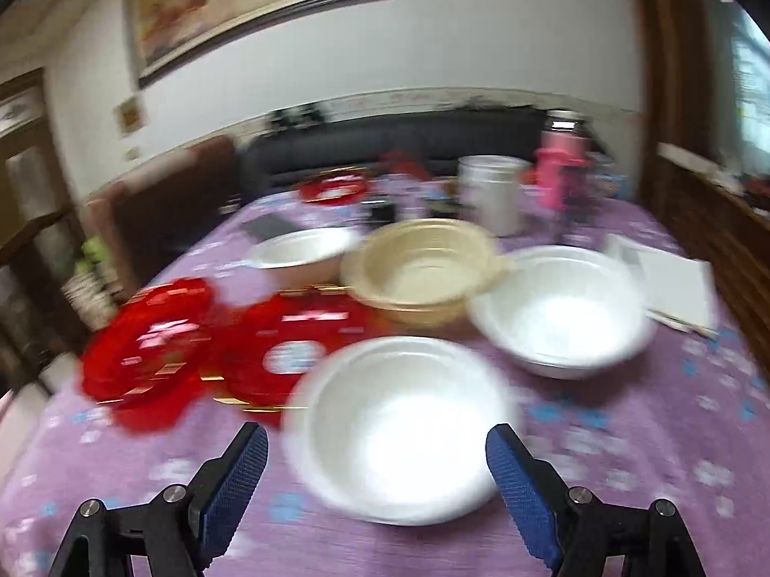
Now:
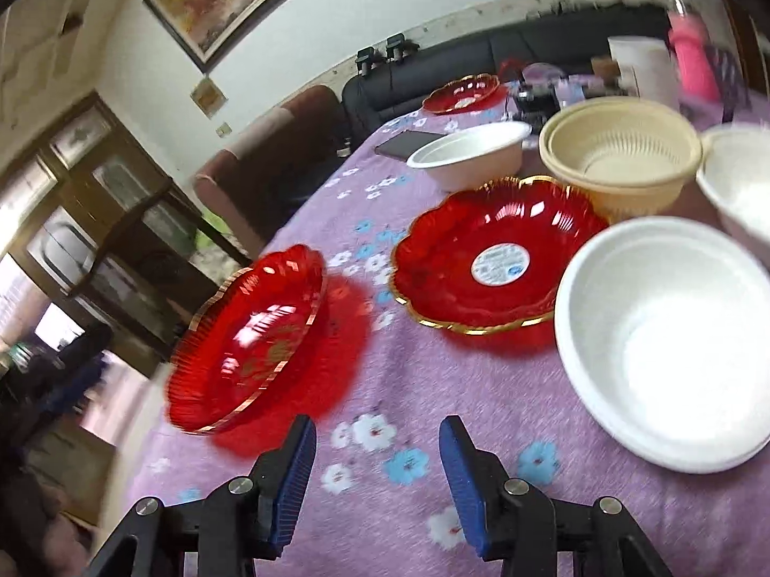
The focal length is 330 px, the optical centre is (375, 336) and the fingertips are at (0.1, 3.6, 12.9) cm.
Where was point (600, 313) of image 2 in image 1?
[347, 407]
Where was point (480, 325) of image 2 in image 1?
[261, 405]
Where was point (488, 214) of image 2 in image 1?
[296, 315]
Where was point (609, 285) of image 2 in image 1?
[359, 386]
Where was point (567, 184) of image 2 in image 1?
[358, 299]
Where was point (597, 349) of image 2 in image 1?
[334, 433]
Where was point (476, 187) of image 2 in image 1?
[294, 290]
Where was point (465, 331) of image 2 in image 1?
[243, 407]
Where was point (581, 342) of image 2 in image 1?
[318, 428]
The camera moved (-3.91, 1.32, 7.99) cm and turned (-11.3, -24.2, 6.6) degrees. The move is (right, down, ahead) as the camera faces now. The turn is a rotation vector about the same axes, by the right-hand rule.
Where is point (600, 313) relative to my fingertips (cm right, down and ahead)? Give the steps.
Same point in image 1: (347, 407)
Lens distortion: too large to triangulate
Depth by eye ~ 13.5 cm
Right of the camera ~ 11.2 cm
Down from the camera ~ -1.1 cm
Offset = (right, down, depth) - fingertips = (11.2, -1.1, 13.5) - (0.1, 3.6, 12.9) = (11.1, -4.7, 0.6) cm
Between the fingers? no
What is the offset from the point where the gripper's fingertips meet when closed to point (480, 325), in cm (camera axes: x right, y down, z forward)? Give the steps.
Same point in image 1: (261, 405)
Lens distortion: too large to triangulate
Depth by eye ~ 17.5 cm
Right of the camera ~ 5.8 cm
Down from the camera ~ -0.6 cm
Offset = (right, down, depth) - fingertips = (5.8, -0.6, 17.5) - (0.1, 3.6, 12.9) = (5.7, -4.2, 4.6) cm
Between the fingers? no
